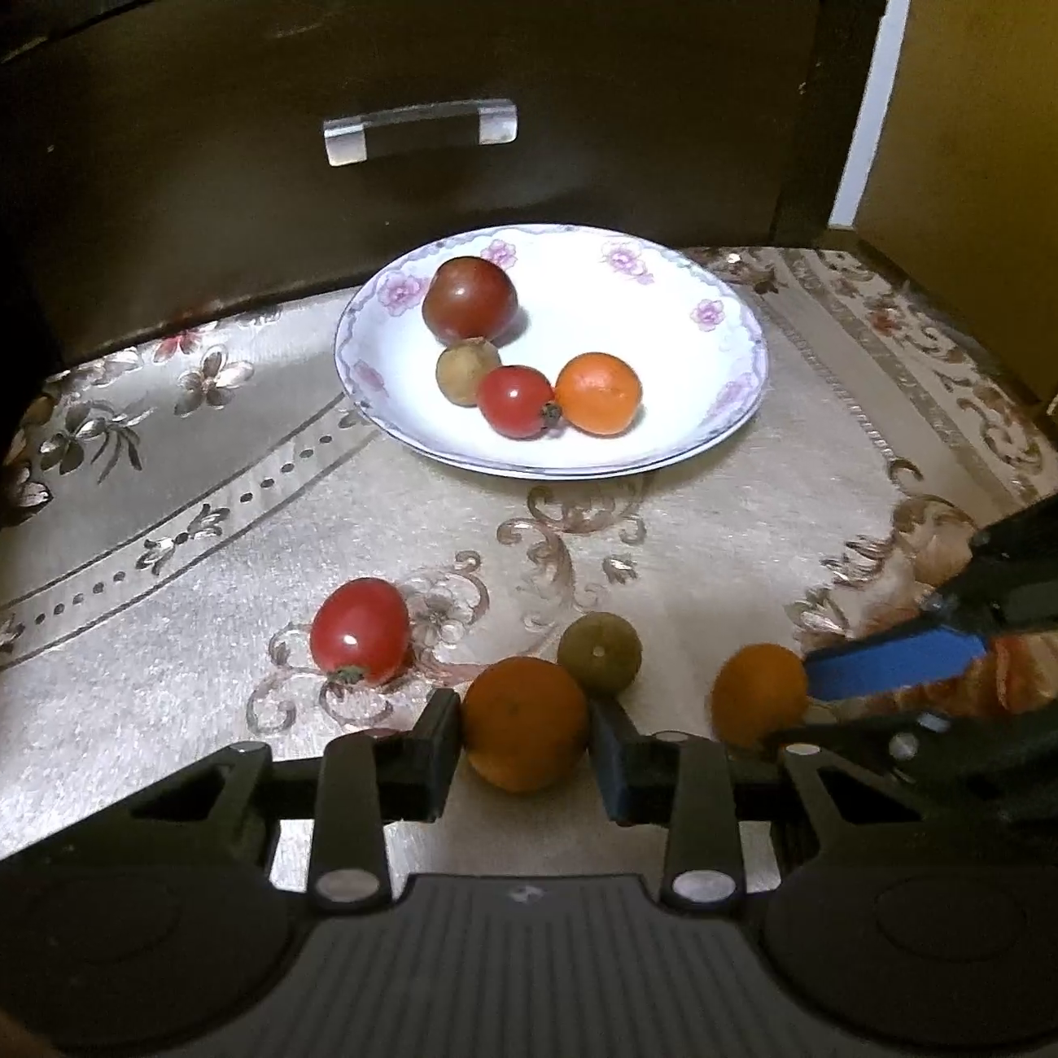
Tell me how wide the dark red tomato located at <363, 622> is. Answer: 2.9 centimetres.
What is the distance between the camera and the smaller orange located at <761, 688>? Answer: 15.3 centimetres.
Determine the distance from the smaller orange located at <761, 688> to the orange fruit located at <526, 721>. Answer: 6.6 centimetres.
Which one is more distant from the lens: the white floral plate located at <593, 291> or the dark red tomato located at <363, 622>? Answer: The white floral plate.
